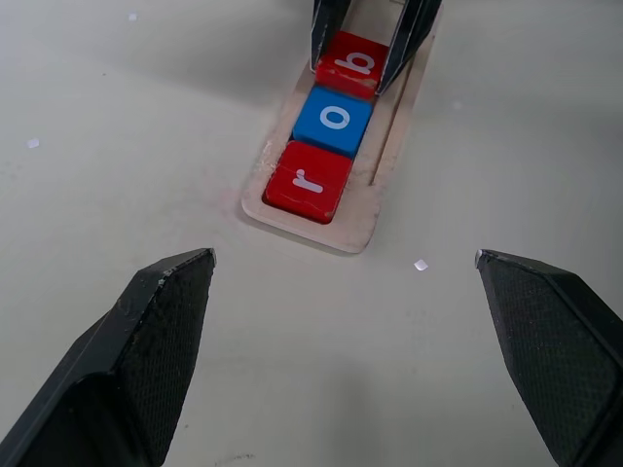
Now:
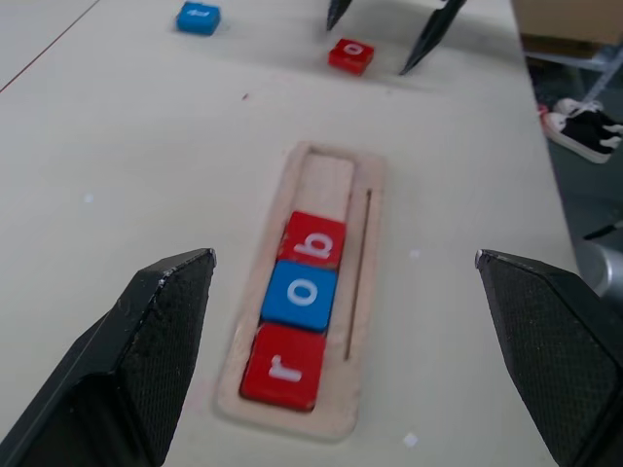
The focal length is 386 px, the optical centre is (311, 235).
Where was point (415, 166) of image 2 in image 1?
[475, 19]
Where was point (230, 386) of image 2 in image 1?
[254, 191]
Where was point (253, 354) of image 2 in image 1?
[279, 165]
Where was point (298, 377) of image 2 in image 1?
[319, 190]
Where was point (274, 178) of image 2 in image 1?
hidden
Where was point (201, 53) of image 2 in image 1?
out of view
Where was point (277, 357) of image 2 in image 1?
[302, 171]
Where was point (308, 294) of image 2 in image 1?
[340, 120]
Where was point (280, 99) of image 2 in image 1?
out of view
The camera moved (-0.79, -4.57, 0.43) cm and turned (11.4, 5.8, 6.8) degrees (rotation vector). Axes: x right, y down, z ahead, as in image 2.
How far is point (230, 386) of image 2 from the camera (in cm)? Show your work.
Match in image 1: (254, 191)
Lens distortion: small
Corrected for the turn = (254, 191) rotated by (-11.4, -5.8, -6.8) degrees = (213, 277)
Parallax in y = 277 − 386 = -109 px
Pixels from centre = 277 − 235 = 42 px
Depth = (focal length × move down − pixels from centre × move ahead) / parallax = (386 × (-4.57) − 42 × 0.43) / (-109) = (-1764.02 − 18.06) / (-109) = -1782.08 / (-109) = 16.3 cm
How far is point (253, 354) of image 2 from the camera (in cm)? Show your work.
Match in image 1: (279, 165)
Lens distortion: small
Corrected for the turn = (279, 165) rotated by (-11.4, -5.8, -6.8) degrees = (236, 249)
Parallax in y = 249 − 354 = -105 px
Pixels from centre = 249 − 235 = 14 px
Depth = (focal length × move down − pixels from centre × move ahead) / parallax = (386 × (-4.57) − 14 × 0.43) / (-105) = (-1764.02 − 6.02) / (-105) = -1770.04 / (-105) = 16.9 cm
